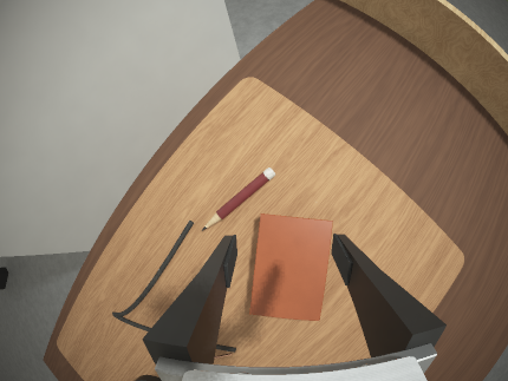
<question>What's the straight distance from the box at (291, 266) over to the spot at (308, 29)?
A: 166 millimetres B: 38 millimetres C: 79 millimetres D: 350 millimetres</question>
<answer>D</answer>
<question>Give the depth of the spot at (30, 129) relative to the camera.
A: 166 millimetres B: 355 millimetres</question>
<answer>B</answer>
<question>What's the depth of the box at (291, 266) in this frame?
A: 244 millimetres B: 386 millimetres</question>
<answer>A</answer>
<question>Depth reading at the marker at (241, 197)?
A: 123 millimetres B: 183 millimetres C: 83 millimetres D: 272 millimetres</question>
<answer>D</answer>
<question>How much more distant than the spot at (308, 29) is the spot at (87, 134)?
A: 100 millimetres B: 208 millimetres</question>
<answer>B</answer>
